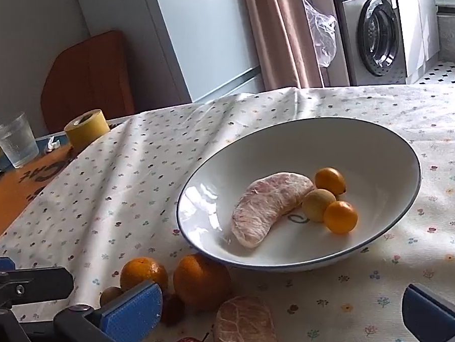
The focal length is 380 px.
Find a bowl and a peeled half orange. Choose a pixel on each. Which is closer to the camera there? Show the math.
Bowl: at (391, 150), depth ≈ 32.8 cm
Peeled half orange: at (247, 339), depth ≈ 22.2 cm
Compare the depths: 22.2 < 32.8
Closer to the camera: peeled half orange
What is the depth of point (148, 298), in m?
0.12
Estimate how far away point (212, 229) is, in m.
0.32
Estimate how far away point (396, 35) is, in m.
1.97
